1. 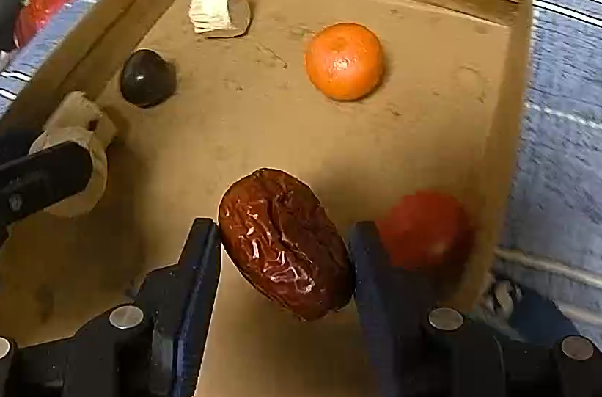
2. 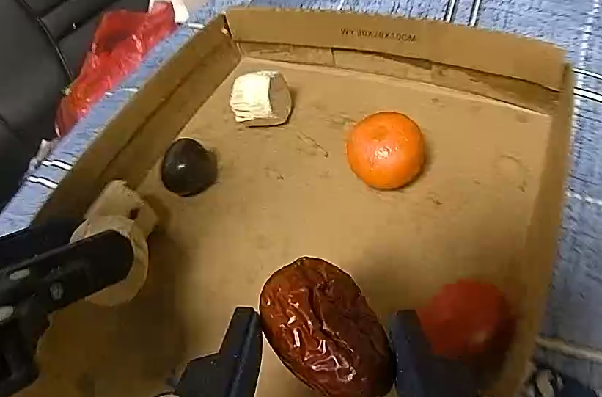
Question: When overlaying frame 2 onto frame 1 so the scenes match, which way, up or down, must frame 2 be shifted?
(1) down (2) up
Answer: (2) up

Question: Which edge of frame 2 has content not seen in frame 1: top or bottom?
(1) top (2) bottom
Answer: (1) top

